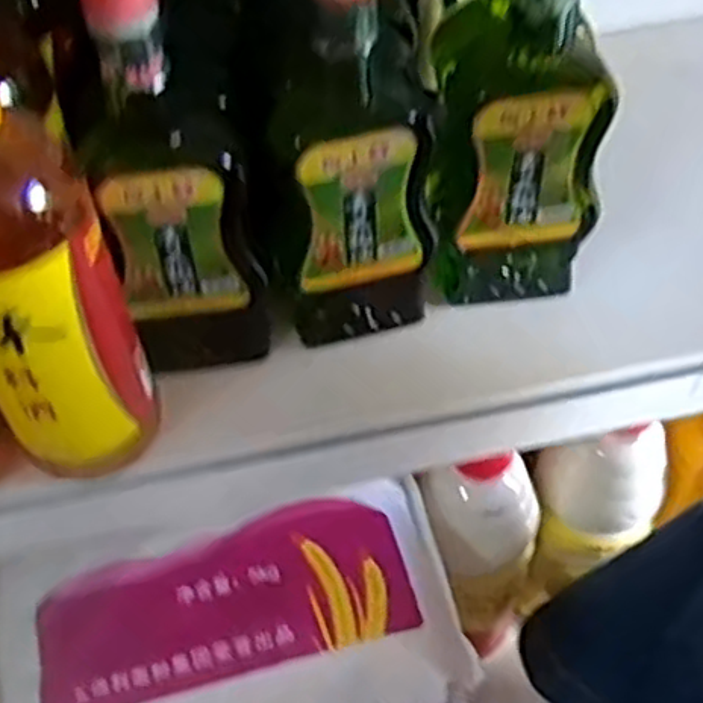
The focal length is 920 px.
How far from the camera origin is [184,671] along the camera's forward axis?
1.688 ft

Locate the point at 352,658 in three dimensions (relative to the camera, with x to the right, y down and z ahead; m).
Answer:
(0.001, 0.175, 0.516)

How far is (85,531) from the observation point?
1.615 ft

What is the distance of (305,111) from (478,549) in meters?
0.323

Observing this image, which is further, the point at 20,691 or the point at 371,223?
the point at 20,691

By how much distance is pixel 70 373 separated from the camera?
0.401 meters

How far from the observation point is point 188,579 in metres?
0.540

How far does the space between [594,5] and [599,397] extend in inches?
21.11

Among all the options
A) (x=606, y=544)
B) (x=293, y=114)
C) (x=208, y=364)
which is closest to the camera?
(x=293, y=114)

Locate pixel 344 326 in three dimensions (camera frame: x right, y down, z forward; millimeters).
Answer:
(-4, -13, 507)

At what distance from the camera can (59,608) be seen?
55.8 centimetres

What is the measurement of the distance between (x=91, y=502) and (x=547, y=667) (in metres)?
0.396

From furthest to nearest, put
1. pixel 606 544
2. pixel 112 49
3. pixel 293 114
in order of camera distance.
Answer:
pixel 606 544
pixel 293 114
pixel 112 49

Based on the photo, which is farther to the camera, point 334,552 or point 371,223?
point 334,552

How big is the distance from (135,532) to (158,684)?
0.296ft

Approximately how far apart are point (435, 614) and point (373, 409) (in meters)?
0.134

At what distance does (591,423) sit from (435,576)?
0.140 m

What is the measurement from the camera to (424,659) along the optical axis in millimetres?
522

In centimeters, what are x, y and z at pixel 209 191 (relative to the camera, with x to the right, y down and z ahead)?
(-6.4, -7.1, 41.9)

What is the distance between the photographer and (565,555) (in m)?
0.700

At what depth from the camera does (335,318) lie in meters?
0.507

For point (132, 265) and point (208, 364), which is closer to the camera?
point (132, 265)

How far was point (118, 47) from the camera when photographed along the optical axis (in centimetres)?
36.9
